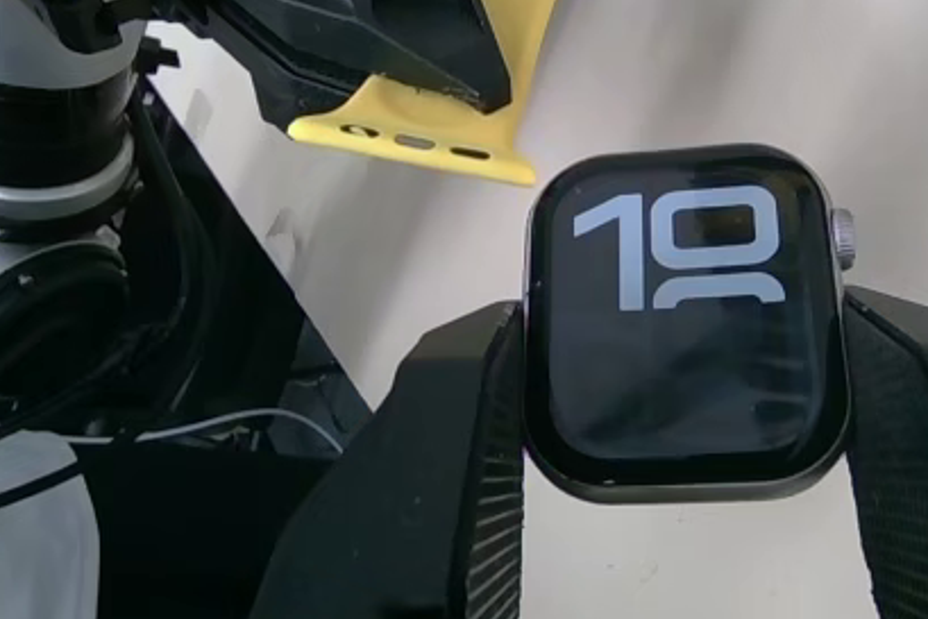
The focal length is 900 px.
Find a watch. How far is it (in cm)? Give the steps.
Position in the image: (690, 323)
Edges: (676, 150), (691, 501)
Size in the image = √((691 - 676)² + (501 - 150)²) = 351 px
Real size ≈ 4.0 cm
Distance from the camera = focal length × real size / size in the image = 900 × 4.0 / 351 = 10.3 cm
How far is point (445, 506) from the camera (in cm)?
6.4
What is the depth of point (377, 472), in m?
0.07
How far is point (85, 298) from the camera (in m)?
0.30
